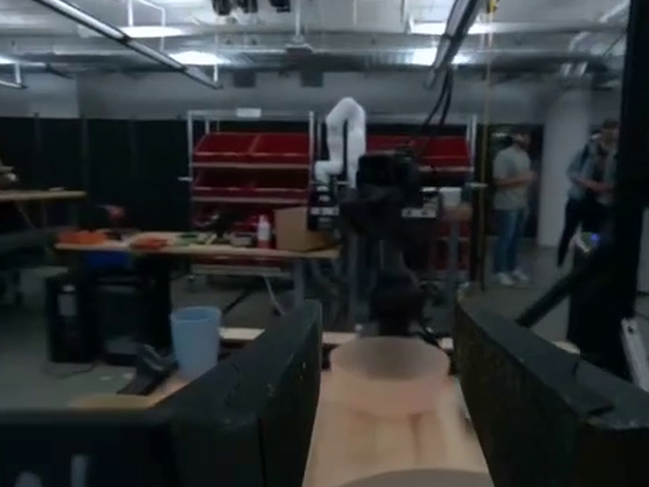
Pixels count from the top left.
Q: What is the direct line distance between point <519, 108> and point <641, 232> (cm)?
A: 504.1cm.
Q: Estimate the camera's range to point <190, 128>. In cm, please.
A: 490.7cm.
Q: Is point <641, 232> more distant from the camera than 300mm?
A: Yes.
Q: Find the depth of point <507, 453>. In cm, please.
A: 7.8cm.
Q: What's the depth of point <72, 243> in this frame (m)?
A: 3.157m.
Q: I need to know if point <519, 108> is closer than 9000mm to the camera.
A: Yes.
